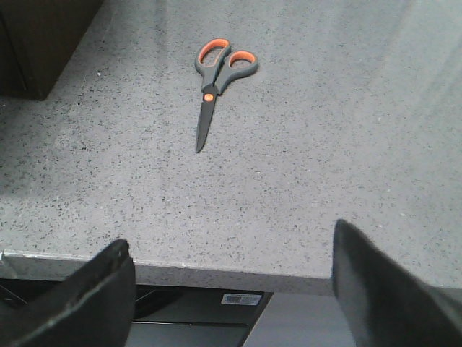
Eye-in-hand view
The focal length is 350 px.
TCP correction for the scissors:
left 1.8 centimetres and up 2.2 centimetres
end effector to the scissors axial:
35.6 centimetres
